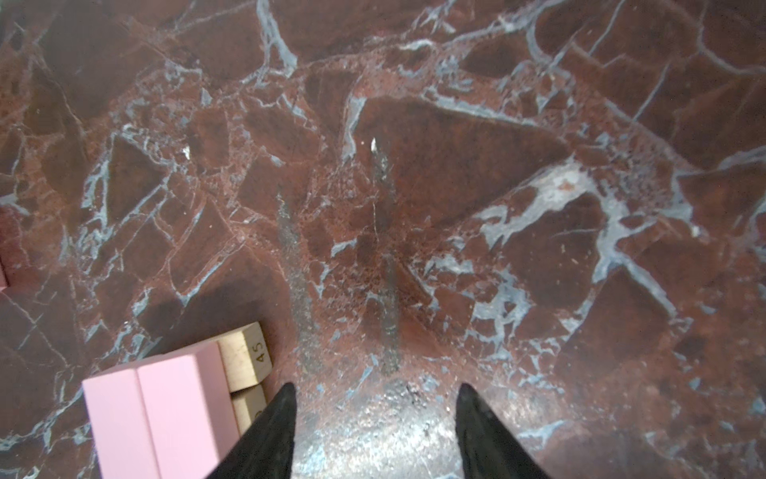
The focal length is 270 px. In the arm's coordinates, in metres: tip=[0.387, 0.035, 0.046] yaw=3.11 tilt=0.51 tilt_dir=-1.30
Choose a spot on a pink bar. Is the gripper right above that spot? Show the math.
Pink bar: at (187, 401)
Going straight down, the gripper lands at: (383, 352)
Offset right in the image ≈ -0.082 m
Offset up in the image ≈ -0.014 m
Image right, in the arm's axes = (cos(yaw), sin(yaw)) = (cos(3.11), sin(3.11)) = (-1.000, 0.032)
Image up, in the arm's axes = (-sin(yaw), cos(yaw)) = (-0.032, -1.000)
Move = offset right * image right + offset up * image up = -0.082 * (-1.000, 0.032) + (-0.014) * (-0.032, -1.000) = (0.082, 0.011) m
Target = tip + move = (0.387, 0.035) + (0.082, 0.011) = (0.469, 0.046) m
Distance to move = sqrt(0.082^2 + 0.011^2) = 0.083 m
Lined up (within 0.02 m)? 0.083 >= 0.02, so no
